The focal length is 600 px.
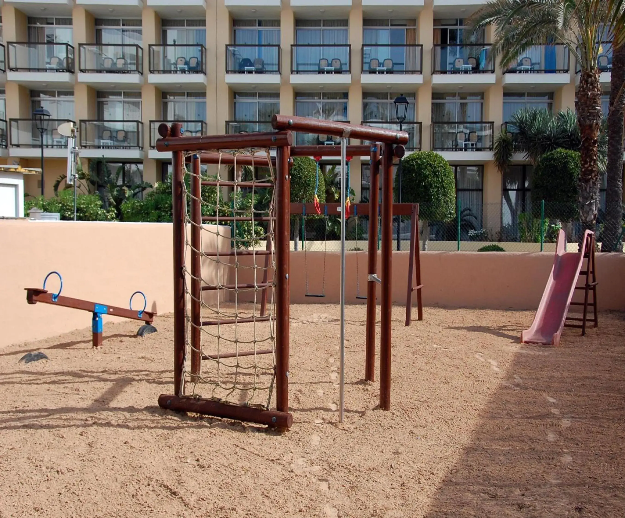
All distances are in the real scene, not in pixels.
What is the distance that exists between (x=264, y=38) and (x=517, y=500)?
22.2 metres

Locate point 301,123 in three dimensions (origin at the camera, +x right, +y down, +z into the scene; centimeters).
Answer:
(-7, -83, 366)

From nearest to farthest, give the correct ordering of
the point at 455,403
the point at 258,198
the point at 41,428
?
the point at 41,428
the point at 455,403
the point at 258,198

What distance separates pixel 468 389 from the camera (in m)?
4.96

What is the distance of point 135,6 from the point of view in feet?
71.3

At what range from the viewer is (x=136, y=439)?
3.63 meters

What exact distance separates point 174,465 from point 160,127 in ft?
7.12

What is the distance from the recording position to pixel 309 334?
7289mm

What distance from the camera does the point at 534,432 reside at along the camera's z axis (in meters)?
3.94

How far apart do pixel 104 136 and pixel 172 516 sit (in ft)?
69.2

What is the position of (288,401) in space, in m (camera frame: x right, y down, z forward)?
(-0.17, 1.03, 4.32)

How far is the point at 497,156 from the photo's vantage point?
20750 millimetres

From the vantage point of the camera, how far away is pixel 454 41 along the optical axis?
73.7 feet

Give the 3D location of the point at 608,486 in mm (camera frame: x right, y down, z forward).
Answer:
(1530, 1180, 3109)

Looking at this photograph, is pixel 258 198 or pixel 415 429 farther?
pixel 258 198

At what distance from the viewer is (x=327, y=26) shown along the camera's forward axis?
895 inches

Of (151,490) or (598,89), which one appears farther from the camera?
(598,89)

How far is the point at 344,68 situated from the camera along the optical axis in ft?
72.0

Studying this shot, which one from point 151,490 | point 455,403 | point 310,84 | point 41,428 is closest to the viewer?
point 151,490

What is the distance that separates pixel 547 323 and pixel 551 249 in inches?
219

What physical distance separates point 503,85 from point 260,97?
896 cm

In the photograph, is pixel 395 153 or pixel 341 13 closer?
pixel 395 153

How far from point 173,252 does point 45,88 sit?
2177cm
